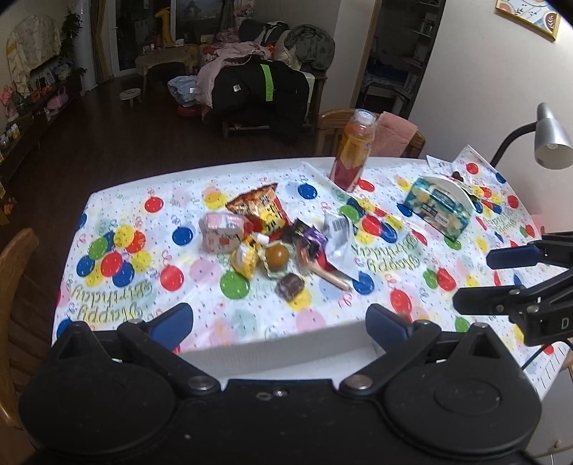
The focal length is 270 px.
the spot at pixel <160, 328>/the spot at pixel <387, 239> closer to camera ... The spot at pixel <160, 328>
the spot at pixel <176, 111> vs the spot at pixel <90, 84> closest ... The spot at pixel <176, 111>
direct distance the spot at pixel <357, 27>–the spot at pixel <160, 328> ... 2.34 m
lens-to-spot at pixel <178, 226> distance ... 0.47 m
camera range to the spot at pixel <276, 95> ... 1.70 m
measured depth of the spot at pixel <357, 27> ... 1.52 m
